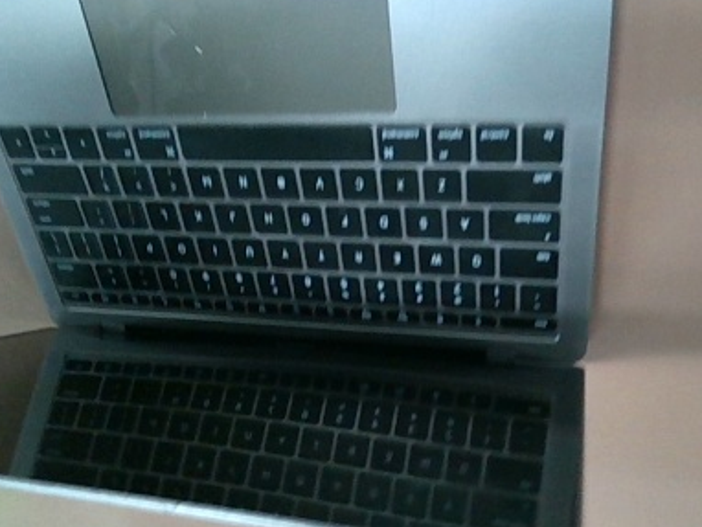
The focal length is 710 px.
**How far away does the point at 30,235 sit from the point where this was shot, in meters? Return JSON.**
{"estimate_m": 0.400}

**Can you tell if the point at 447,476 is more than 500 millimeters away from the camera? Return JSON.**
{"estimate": false}

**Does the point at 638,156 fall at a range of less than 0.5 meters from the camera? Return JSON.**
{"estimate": true}

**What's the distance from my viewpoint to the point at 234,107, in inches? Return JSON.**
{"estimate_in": 12.8}

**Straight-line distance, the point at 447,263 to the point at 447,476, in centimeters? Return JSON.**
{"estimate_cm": 10.3}

